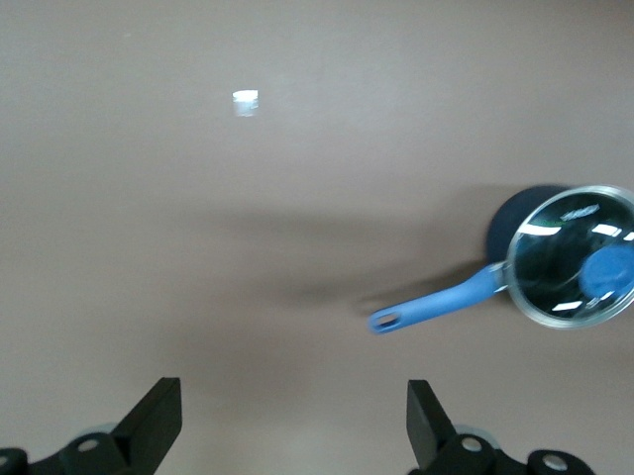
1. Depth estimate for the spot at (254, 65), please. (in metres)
0.469 metres
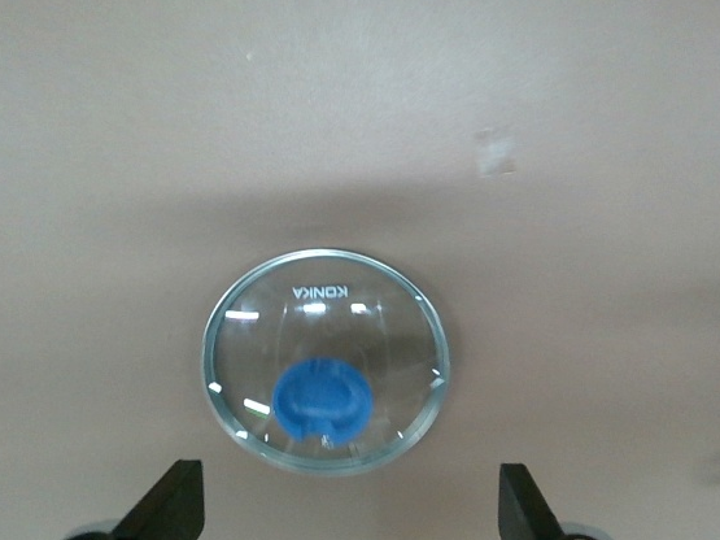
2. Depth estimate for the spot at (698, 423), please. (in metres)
0.378 metres
